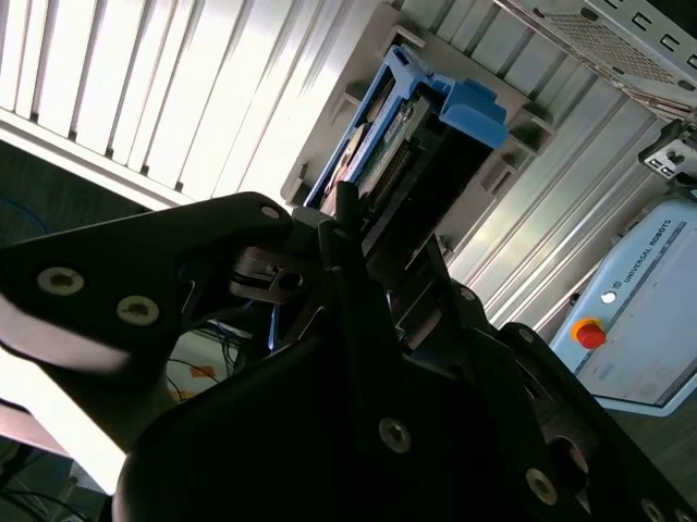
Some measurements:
- Quick one: depth of the surface at (269, 50) (inches)? A rough figure will do. Digits only.
= 16
- Quick one: depth of the surface at (108, 172) (inches)? A rough figure will do. Digits only.
= 19
- Quick one: depth of the surface at (604, 425) (inches)? A rough figure will do. Digits only.
= 4
- Quick one: depth of the surface at (635, 432) (inches)? A rough figure will do. Digits only.
= 77
- Quick one: depth of the surface at (480, 73) (inches)? A rough figure will do. Digits only.
= 16
- Quick one: depth of the surface at (168, 81) (inches)? A rough figure will do. Digits only.
= 17
- For the log: distance between the surface at (269, 50) and the surface at (635, 432) (inches)? A rough figure will do. Digits only.
= 91
